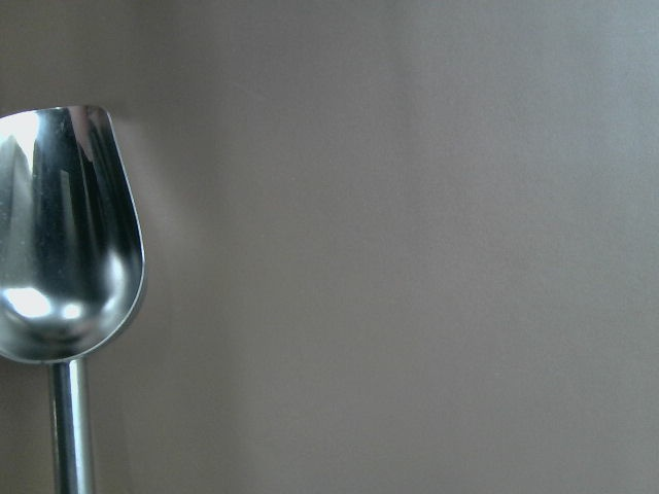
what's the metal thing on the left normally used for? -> scooping up loose stuff like ice or grains
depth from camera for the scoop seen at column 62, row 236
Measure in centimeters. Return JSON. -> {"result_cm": 26.4}
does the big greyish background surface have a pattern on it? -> no, it's plain
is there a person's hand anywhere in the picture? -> no, there's no hand in view.
